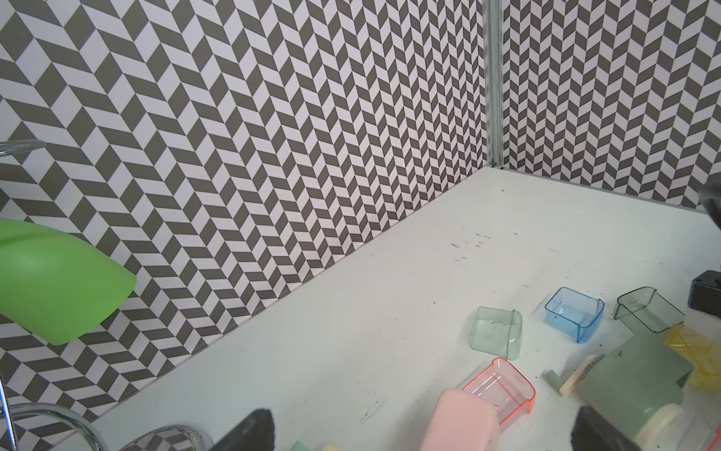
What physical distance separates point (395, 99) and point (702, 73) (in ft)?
1.680

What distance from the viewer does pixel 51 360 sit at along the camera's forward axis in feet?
1.450

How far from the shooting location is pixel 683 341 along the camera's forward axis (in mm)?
284

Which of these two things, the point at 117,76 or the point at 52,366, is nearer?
the point at 117,76

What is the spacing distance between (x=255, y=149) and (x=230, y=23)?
0.490 feet

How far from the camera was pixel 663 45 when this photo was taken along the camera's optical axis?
0.451 metres

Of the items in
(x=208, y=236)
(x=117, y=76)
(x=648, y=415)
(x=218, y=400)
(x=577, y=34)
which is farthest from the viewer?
(x=577, y=34)

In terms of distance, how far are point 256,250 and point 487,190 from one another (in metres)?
0.522

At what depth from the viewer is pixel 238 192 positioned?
0.503 m

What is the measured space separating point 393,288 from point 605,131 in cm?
53.9

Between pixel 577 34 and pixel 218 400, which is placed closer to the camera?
pixel 218 400

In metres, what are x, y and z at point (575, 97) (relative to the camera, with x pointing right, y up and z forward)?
(0.459, 0.256, 0.597)

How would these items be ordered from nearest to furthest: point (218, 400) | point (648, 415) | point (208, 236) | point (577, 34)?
point (648, 415)
point (218, 400)
point (208, 236)
point (577, 34)

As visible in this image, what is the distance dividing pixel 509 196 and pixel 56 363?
78.9 cm

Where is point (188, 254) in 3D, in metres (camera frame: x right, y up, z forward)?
(-0.247, -0.043, 0.491)

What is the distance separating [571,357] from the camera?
0.322 m

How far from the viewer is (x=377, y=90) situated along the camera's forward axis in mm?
579

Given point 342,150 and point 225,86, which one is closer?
point 225,86

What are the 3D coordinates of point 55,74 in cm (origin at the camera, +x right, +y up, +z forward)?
(-30.4, 14.2, 37.4)

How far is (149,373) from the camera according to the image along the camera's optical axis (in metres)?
0.507

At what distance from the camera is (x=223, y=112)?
0.461 m

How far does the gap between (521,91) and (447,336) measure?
59.2cm

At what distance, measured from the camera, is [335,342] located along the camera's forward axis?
455 mm
